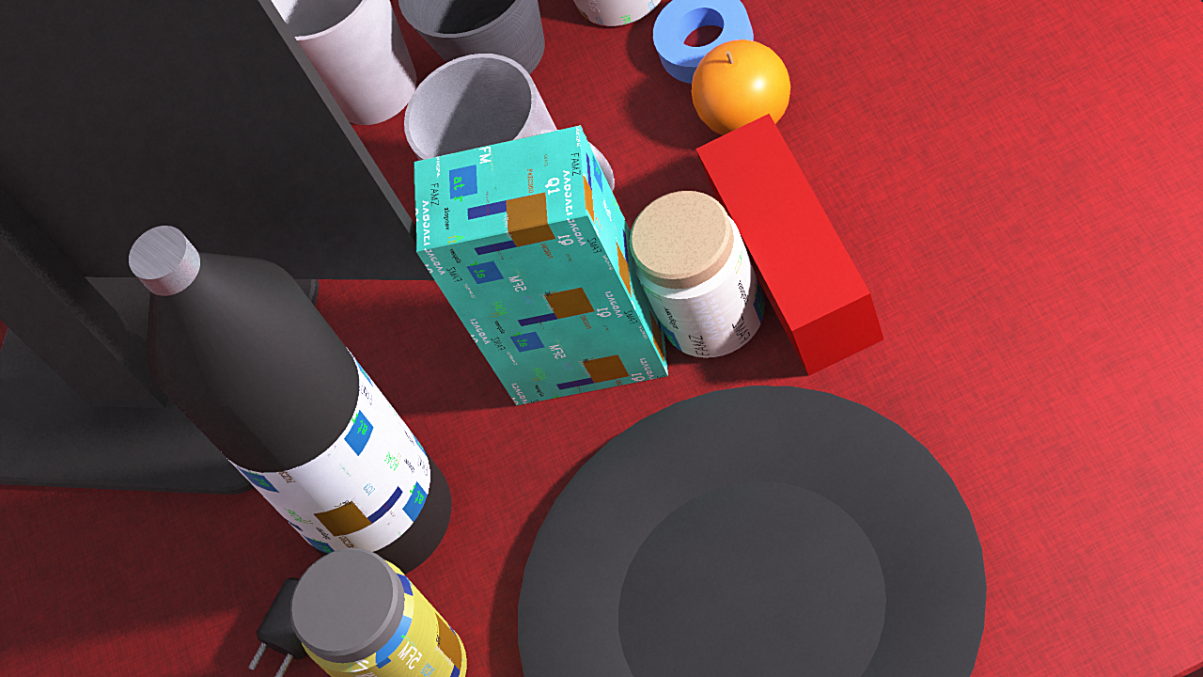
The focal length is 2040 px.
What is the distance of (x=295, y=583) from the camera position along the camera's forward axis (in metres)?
1.205

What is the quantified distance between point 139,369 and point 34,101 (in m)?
0.271

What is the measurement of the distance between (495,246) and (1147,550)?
389 millimetres

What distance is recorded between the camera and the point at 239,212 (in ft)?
3.673

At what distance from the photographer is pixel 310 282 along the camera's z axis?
52.35 inches

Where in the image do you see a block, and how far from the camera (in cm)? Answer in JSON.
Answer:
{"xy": [791, 244], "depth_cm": 119.3}

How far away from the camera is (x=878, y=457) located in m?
1.160

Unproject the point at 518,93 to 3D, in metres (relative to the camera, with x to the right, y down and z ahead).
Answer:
(-0.052, -0.153, 1.277)

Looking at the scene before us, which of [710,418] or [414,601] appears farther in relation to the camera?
[710,418]

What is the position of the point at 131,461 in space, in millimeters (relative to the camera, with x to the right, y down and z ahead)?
(-299, 78, 1298)

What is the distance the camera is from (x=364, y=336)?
131.0cm

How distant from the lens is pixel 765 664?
3.699ft

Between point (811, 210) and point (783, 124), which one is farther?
point (783, 124)

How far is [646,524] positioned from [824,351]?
0.145 m

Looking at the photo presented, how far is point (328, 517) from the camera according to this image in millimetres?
1141

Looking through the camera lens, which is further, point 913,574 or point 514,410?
point 514,410

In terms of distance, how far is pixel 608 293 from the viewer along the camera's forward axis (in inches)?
45.29

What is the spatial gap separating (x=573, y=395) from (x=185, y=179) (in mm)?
283
